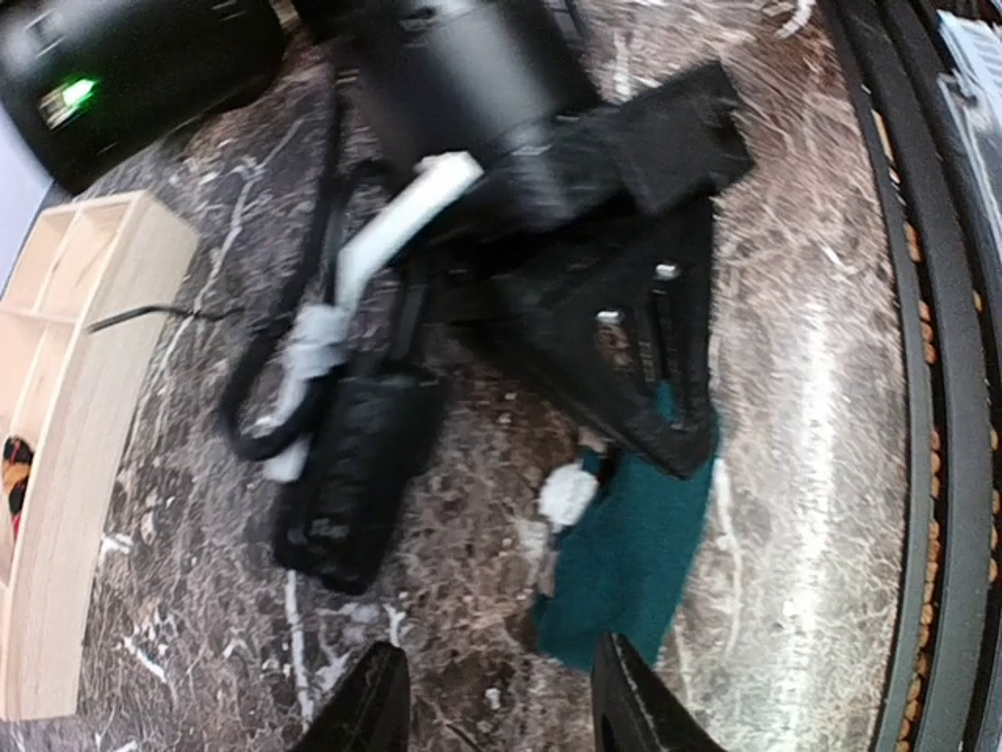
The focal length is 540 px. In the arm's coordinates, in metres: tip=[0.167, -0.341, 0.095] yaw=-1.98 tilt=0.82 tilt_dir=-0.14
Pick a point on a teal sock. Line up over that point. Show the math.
Teal sock: pixel (623, 560)
Going straight down, the gripper lands at: (563, 621)
Error right in the image ~ 0.021 m
Error up in the image ~ 0.019 m
Image right, in the arm's axes = (cos(yaw), sin(yaw)) = (cos(-1.98), sin(-1.98)) = (-0.398, -0.917)
Image up, in the arm's axes = (-sin(yaw), cos(yaw)) = (0.917, -0.398)
Move = error right * image right + error up * image up = 0.021 * (-0.398, -0.917) + 0.019 * (0.917, -0.398) = (0.009, -0.027) m
New position = tip + move = (0.167, -0.341) + (0.009, -0.027) = (0.176, -0.368) m
Length of the move = sqrt(0.009**2 + (-0.027)**2) = 0.028 m
Lined up to begin with (within 0.02 m)? 0.028 >= 0.02, so no
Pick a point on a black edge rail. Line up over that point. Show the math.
Black edge rail: pixel (924, 184)
Going straight down, the gripper lands at: (563, 621)
Error right in the image ~ 0.178 m
Error up in the image ~ 0.156 m
Image right, in the arm's axes = (cos(yaw), sin(yaw)) = (cos(-1.98), sin(-1.98)) = (-0.398, -0.917)
Image up, in the arm's axes = (-sin(yaw), cos(yaw)) = (0.917, -0.398)
Move = error right * image right + error up * image up = 0.178 * (-0.398, -0.917) + 0.156 * (0.917, -0.398) = (0.072, -0.225) m
New position = tip + move = (0.167, -0.341) + (0.072, -0.225) = (0.239, -0.566) m
Length of the move = sqrt(0.072**2 + (-0.225)**2) = 0.236 m
Lined up to begin with (within 0.02 m)? 0.236 >= 0.02, so no
